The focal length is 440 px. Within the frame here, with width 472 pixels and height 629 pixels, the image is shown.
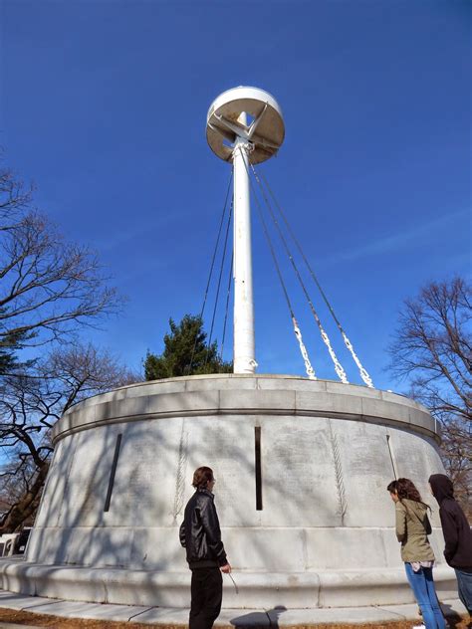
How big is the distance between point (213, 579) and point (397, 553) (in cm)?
428

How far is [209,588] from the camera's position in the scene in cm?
422

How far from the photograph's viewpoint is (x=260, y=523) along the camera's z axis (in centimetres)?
684

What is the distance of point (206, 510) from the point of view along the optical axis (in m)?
4.32

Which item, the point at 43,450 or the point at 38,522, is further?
the point at 43,450

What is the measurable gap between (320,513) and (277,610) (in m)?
1.67

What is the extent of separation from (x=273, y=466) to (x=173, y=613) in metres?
2.54

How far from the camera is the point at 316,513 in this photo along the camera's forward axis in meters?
7.04

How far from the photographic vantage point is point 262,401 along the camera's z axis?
7.71 meters

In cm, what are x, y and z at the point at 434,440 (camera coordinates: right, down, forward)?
(447, 284, 1002)

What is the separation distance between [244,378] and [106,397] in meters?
3.06

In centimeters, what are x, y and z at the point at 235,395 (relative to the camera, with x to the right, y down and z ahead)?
(-1, 141, 771)

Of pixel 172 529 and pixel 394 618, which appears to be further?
pixel 172 529

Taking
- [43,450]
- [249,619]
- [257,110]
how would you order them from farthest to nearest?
[43,450]
[257,110]
[249,619]

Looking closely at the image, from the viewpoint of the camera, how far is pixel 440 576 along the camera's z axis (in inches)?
267

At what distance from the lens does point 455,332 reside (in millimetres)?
26062

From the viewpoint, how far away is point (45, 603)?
629 cm

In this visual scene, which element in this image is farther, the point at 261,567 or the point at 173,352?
the point at 173,352

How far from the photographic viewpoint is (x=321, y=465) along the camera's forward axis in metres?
7.46

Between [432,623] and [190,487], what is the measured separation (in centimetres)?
380

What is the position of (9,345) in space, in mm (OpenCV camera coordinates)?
(-9172, 1270, 18016)

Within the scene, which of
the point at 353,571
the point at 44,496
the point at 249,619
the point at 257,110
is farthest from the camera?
the point at 257,110

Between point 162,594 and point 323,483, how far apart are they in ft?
9.59
